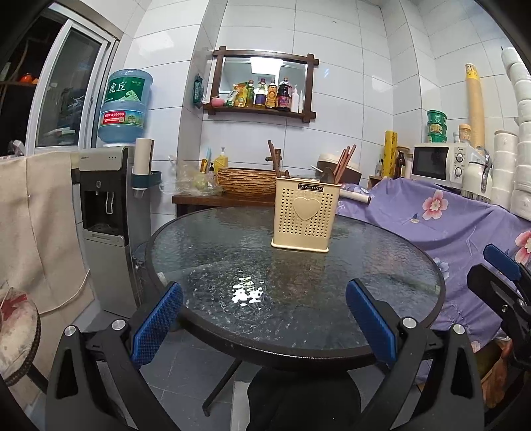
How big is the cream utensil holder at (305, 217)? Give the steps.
True size ≈ 15.8 cm
Opposite edges: (301, 250), (308, 180)
Apparent size = sqrt((308 - 301)^2 + (250 - 180)^2) = 70 px
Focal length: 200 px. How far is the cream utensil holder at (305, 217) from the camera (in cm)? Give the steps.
Distance from the camera = focal length * true size / apparent size = 200 * 15.8 / 70 = 45.1 cm
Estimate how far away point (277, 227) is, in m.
0.451
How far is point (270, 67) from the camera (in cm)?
117.8
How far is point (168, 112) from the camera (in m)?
0.890
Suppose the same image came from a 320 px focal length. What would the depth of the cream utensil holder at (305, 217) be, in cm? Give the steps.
Distance from the camera = focal length * true size / apparent size = 320 * 15.8 / 70 = 72.2 cm
